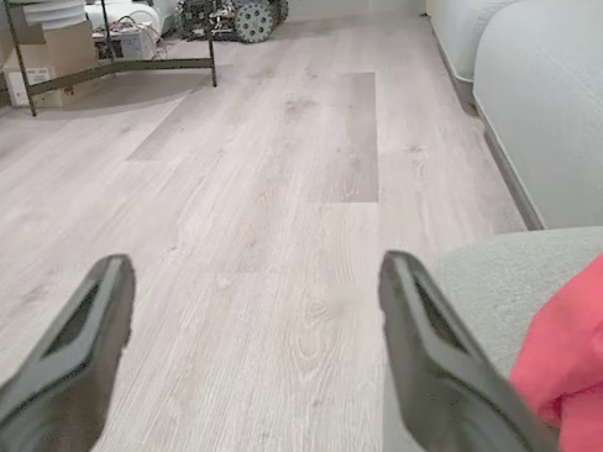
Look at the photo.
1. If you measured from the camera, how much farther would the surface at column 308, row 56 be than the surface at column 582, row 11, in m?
About 1.42 meters.
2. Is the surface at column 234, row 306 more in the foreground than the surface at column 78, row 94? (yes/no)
Yes
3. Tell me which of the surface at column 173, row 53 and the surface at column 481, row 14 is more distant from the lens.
Probably the surface at column 173, row 53.
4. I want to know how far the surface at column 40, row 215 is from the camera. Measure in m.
Approximately 1.46 meters.
